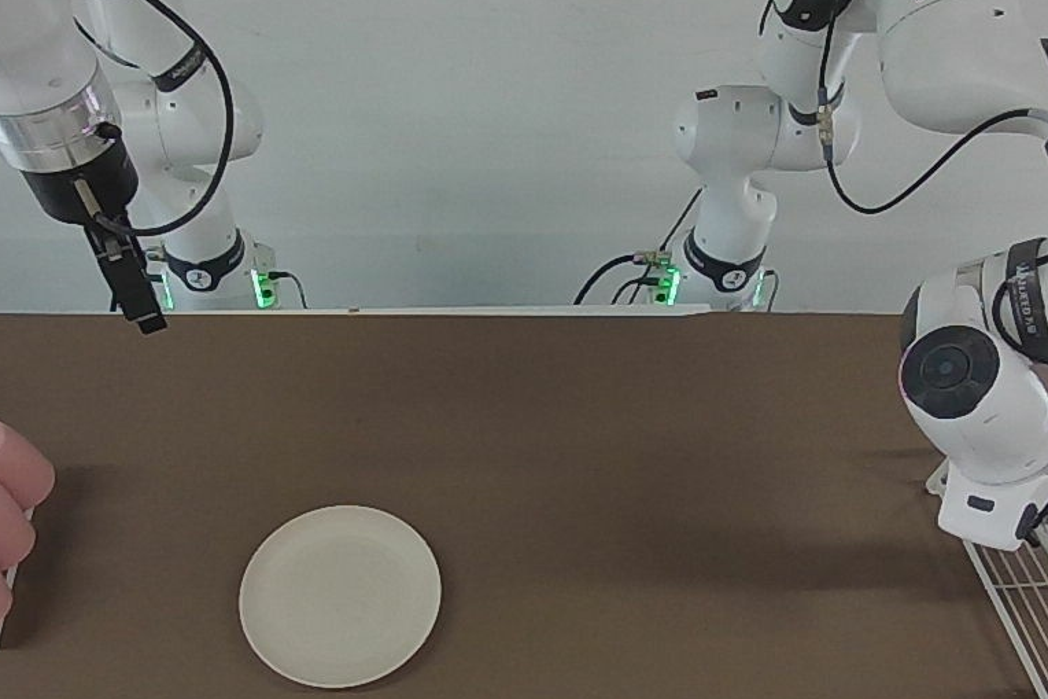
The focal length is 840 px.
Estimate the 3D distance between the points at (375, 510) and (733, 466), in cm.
46.6
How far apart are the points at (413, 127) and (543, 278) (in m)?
0.499
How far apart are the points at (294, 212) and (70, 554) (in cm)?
107.1
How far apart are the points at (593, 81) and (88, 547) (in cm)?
125.3
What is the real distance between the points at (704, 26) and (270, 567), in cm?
127.6
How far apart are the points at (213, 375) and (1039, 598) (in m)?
1.078
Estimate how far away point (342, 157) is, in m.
1.732
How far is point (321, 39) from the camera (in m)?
1.532
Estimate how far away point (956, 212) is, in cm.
190.8
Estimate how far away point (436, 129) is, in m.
1.688
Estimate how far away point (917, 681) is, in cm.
92.6
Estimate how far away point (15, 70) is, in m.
0.515
